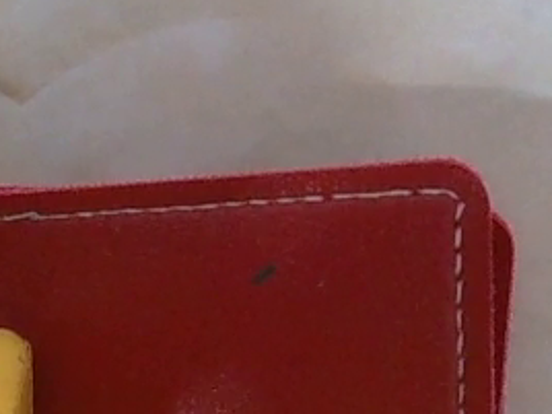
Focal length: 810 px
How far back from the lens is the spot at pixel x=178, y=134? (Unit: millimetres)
108 mm
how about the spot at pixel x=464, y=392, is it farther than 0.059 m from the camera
yes
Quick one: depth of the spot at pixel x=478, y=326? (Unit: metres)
0.085 m
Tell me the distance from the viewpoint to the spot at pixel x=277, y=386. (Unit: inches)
3.6 in
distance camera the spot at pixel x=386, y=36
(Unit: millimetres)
99 mm
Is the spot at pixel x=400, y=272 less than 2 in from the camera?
no
